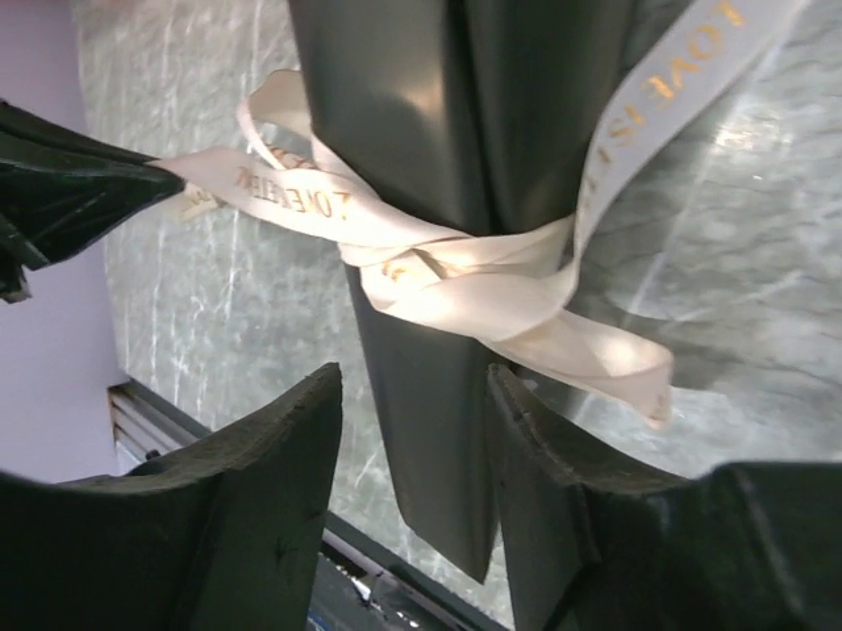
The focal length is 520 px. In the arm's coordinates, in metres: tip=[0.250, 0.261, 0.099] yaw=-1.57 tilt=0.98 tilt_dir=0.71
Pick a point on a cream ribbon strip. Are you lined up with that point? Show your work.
Cream ribbon strip: at (495, 289)
Spot straight below the gripper: (482, 355)
Error right in the image ≈ 0.010 m
Error up in the image ≈ 0.023 m
Image right, in the arm's axes = (cos(yaw), sin(yaw)) = (cos(-1.57), sin(-1.57)) = (0.001, -1.000)
Image up, in the arm's axes = (-sin(yaw), cos(yaw)) = (1.000, 0.001)
Move = error right · image right + error up · image up = 0.010 · (0.001, -1.000) + 0.023 · (1.000, 0.001) = (0.023, -0.010) m
Goal = tip + move = (0.250, 0.261) + (0.023, -0.010) = (0.273, 0.251) m
Distance to move = √(0.023² + (-0.010)²) = 0.025 m
Lined up (within 0.02 m)? 0.025 ≥ 0.02, so no
